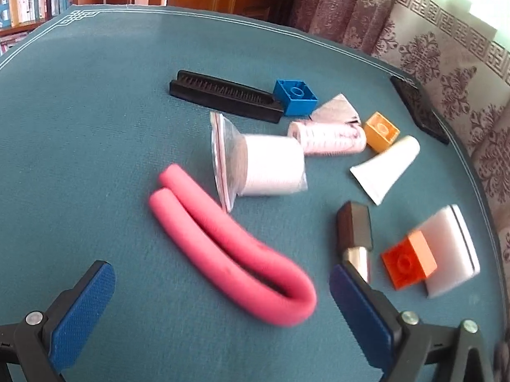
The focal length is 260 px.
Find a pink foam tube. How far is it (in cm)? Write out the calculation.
Pixel: (226, 242)
Opposite edges: (207, 278), (247, 231)
Size in pixels = √((247 - 207)² + (278 - 231)²) = 62 px
Real size ≈ 3.4 cm
Depth = focal length · real size / size in pixels = 260 · 3.4 / 62 = 14.3 cm
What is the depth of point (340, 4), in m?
0.429
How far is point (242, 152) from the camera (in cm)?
14.6
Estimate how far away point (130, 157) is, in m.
0.174
